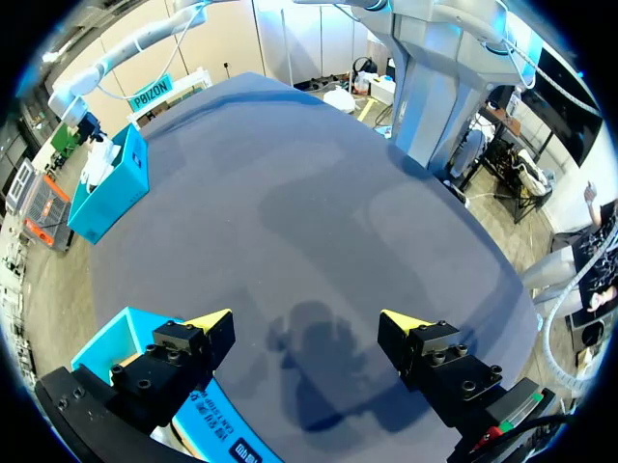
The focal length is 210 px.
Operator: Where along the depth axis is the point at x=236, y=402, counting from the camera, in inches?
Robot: I'd estimate 9.5 in.
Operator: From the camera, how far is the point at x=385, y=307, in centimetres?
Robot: Around 30.8 cm.
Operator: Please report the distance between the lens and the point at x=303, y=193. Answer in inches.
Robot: 16.4 in.
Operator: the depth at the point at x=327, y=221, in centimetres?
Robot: I'd say 38.6 cm.
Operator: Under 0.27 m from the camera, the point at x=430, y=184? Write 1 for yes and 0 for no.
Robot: 0
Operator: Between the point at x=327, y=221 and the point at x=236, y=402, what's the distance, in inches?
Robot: I'd say 14.7 in.
